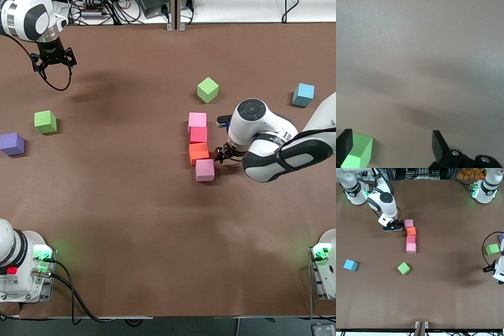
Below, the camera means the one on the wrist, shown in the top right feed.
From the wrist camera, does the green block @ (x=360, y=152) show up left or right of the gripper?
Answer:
Left.
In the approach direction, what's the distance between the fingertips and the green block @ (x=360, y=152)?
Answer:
Roughly 81 mm ahead of the tips.
